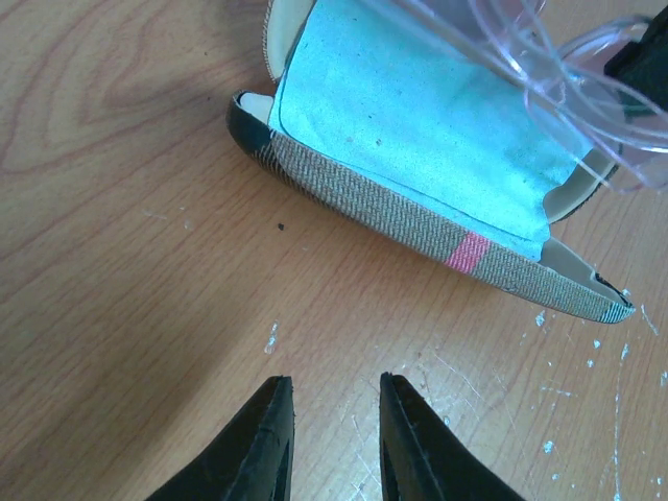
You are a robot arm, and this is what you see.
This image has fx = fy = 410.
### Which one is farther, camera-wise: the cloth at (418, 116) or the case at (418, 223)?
I think the cloth.

